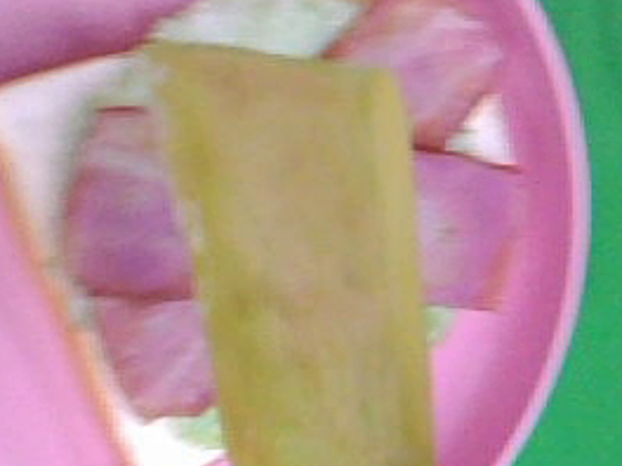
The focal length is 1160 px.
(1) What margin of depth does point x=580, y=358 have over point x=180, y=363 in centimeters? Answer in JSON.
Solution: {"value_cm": 9.7}
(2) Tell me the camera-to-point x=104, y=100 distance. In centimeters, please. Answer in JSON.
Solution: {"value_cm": 27.9}
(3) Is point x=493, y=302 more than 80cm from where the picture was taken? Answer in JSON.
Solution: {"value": false}
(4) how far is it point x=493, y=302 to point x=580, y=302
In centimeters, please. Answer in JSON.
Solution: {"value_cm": 6.5}
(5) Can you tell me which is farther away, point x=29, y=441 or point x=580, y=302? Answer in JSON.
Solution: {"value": "point x=580, y=302"}
